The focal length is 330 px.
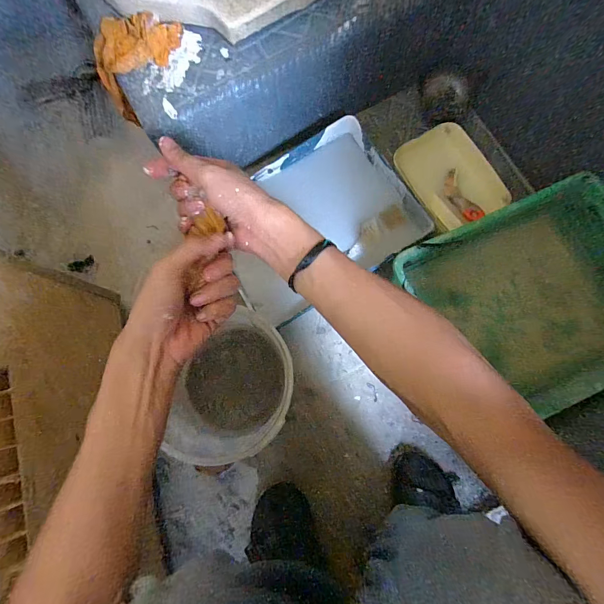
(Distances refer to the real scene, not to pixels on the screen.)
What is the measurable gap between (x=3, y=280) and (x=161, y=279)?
23.7 centimetres

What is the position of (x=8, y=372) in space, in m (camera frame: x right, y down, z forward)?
(-0.319, 0.076, 0.354)

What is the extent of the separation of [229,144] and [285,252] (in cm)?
38.6

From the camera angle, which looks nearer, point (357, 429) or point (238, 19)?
point (238, 19)

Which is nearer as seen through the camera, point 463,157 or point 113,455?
point 113,455

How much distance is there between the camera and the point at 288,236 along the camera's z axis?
325 mm

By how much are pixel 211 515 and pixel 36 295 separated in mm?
455

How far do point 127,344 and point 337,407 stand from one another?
435 millimetres

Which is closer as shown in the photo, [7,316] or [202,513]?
[7,316]

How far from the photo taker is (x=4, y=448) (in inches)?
13.41

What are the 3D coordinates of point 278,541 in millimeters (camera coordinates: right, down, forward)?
(-39, 402, 548)

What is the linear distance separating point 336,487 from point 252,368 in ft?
0.86

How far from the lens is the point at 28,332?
388mm

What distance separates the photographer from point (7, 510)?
33.1 centimetres

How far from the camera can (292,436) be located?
61.5 centimetres

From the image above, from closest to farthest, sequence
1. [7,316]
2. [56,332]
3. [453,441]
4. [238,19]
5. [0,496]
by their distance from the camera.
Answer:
[453,441] < [0,496] < [7,316] < [56,332] < [238,19]

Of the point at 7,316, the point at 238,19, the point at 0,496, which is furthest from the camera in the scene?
the point at 238,19

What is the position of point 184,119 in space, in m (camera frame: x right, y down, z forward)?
(-0.186, -0.289, 0.517)

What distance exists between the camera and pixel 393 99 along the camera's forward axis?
69.2 cm

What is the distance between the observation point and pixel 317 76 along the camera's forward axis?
0.58m

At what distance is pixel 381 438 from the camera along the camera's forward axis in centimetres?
60.0

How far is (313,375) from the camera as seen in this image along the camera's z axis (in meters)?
0.63

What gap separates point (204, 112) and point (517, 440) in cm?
58.3
